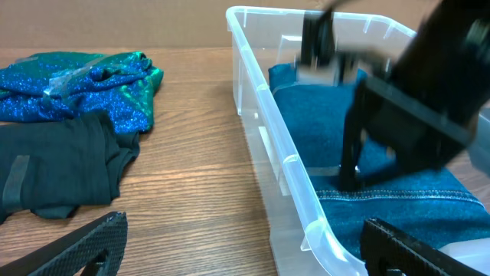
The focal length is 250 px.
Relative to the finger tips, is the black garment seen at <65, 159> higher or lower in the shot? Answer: higher
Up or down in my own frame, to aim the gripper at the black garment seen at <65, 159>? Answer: down
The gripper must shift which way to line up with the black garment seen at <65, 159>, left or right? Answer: left
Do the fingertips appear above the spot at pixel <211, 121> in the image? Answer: no
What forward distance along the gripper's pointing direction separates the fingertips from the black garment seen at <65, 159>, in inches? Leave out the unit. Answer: 5.8
